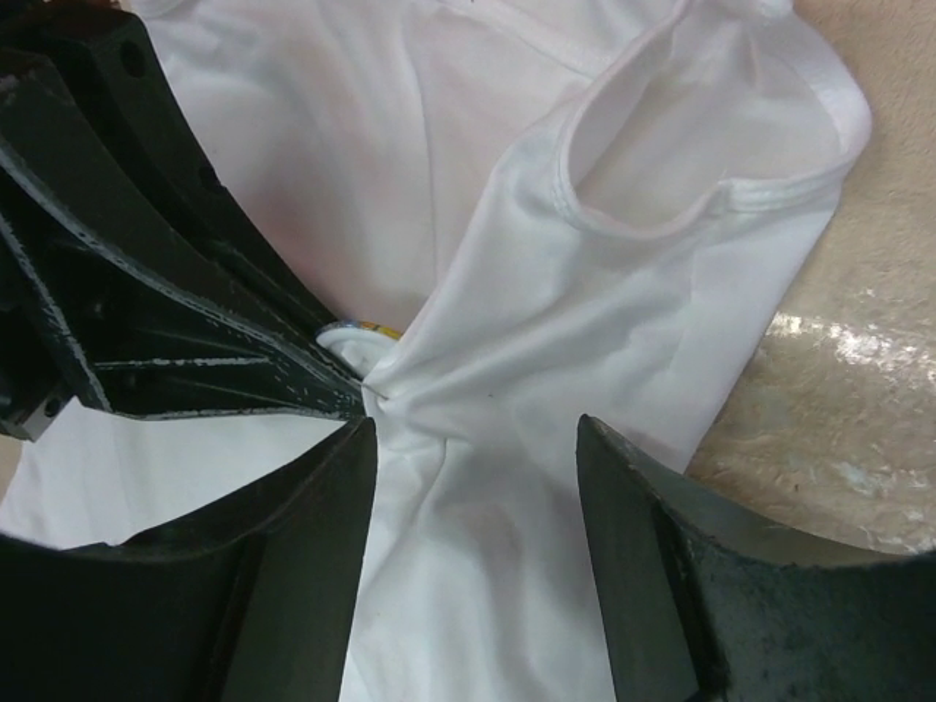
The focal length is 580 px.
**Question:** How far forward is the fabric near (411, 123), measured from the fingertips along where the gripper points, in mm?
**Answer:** Close to 105 millimeters.

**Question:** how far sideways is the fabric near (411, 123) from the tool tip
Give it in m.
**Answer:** Roughly 0.022 meters left.

